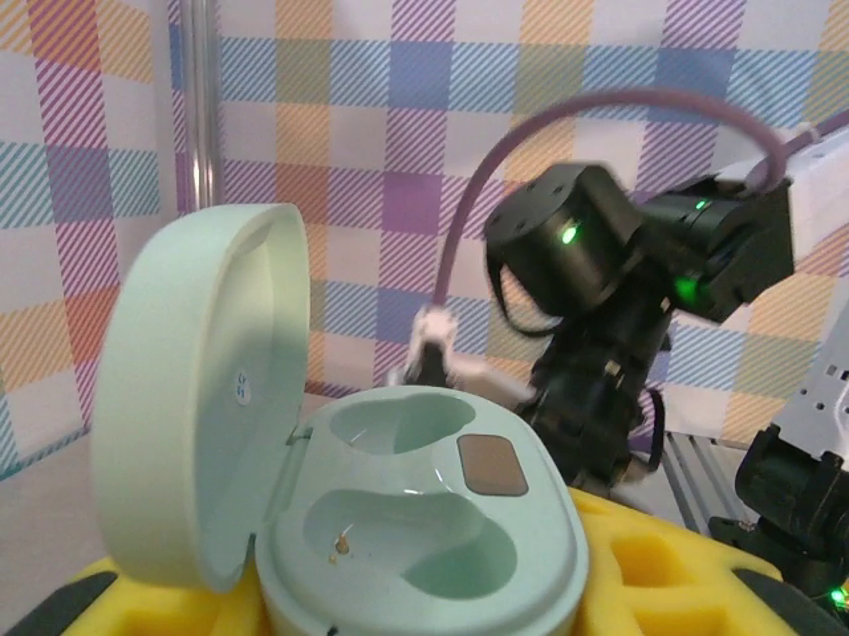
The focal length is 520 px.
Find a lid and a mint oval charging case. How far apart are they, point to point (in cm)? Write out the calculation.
Lid: pixel (234, 347), depth ≈ 7.4 cm
Mint oval charging case: pixel (411, 510), depth ≈ 6.4 cm
Difference across the image ≈ 3.2 cm
Depth difference = 7.4 − 6.4 = 1.0 cm
Total distance = √(difference across the image² + depth difference²) = √(3.2² + 1.0²) = 3.4 cm
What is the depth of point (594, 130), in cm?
69.2
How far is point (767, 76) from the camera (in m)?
0.632
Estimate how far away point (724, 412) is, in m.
0.738
